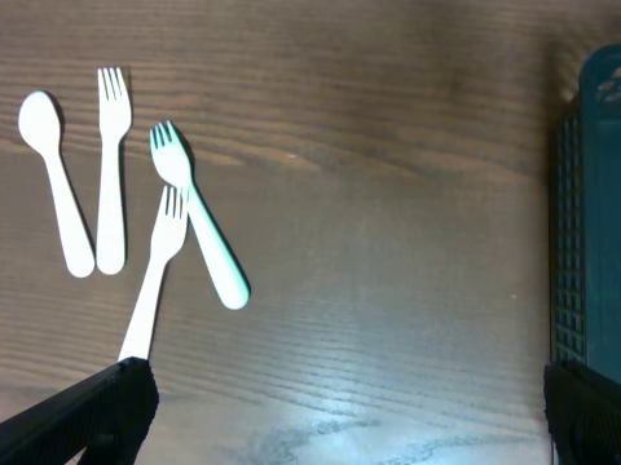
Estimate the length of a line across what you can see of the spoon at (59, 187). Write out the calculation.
True size: about 16.0 cm
Opposite edges: (29, 95), (89, 274)
Size in pixels = sqrt((89 - 29)^2 + (274 - 95)^2) = 189 px
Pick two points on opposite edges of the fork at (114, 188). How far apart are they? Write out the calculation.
True size: about 16.8 cm
Opposite edges: (114, 69), (114, 273)
Size in pixels = 273 - 69 = 204 px
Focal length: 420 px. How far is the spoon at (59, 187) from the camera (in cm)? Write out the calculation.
Depth = focal length * true size / size in pixels = 420 * 16.0 / 189 = 35.6 cm
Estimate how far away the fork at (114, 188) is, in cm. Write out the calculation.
Depth = focal length * true size / size in pixels = 420 * 16.8 / 204 = 34.6 cm
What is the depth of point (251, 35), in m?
0.33
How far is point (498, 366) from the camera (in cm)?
30.0
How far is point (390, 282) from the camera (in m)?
0.31
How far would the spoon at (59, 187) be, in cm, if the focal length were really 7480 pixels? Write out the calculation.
Depth = focal length * true size / size in pixels = 7480 * 16.0 / 189 = 633.2 cm
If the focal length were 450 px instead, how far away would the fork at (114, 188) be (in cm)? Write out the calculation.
Depth = focal length * true size / size in pixels = 450 * 16.8 / 204 = 37.1 cm
